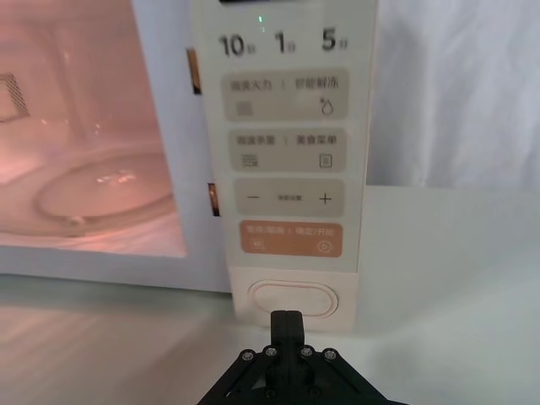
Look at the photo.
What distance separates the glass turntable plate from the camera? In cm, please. The z-distance from the camera to the glass turntable plate is 35.2cm.
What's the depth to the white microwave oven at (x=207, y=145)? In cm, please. The white microwave oven at (x=207, y=145) has a depth from the camera of 17.3cm.
